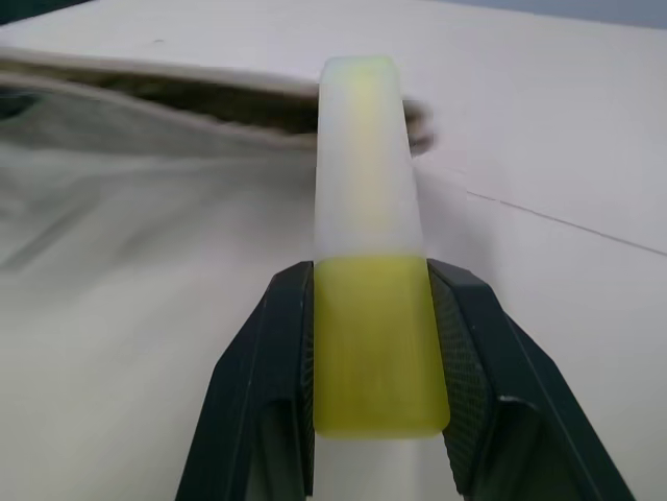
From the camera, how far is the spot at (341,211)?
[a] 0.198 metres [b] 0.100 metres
b
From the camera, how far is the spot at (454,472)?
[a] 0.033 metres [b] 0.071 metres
b
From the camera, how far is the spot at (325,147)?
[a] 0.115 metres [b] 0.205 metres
a
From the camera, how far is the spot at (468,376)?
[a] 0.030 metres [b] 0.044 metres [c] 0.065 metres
c
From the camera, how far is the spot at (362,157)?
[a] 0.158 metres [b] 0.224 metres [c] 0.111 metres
c
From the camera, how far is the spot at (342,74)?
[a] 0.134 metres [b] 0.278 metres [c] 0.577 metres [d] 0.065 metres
a
